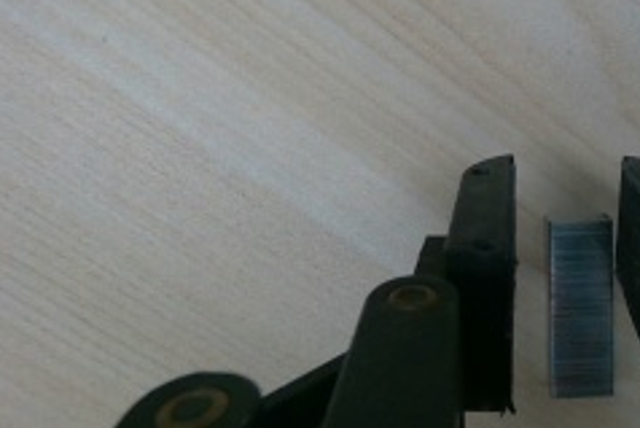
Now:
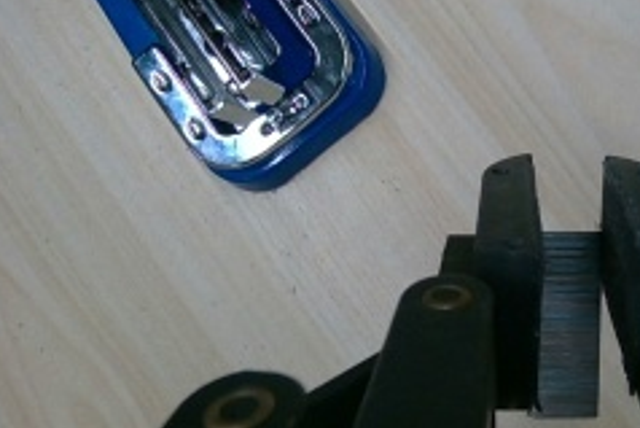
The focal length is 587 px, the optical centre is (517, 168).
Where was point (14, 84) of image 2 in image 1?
out of view
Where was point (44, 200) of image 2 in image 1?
out of view
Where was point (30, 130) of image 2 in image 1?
out of view
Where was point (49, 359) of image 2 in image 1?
out of view
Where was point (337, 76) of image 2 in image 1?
out of view
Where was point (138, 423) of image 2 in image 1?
out of view
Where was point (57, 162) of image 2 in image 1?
out of view
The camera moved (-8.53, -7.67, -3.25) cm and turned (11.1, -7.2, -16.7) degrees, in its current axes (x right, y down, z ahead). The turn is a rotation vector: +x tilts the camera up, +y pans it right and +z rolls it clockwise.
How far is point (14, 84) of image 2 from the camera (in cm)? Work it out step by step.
Match in image 1: out of view, so can't triangulate
Estimated depth: about 18.3 cm
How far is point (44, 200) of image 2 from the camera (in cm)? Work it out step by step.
Match in image 1: out of view, so can't triangulate
Estimated depth: about 17.9 cm
